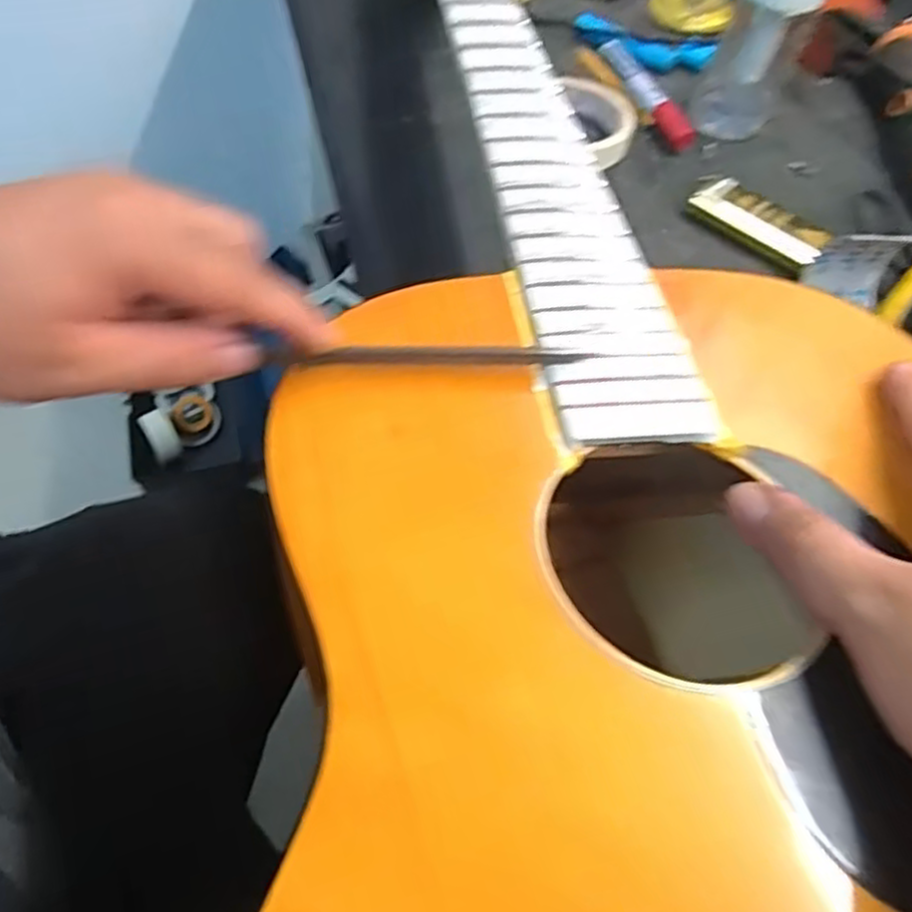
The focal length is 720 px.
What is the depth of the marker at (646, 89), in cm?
55.3
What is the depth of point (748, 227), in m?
0.462
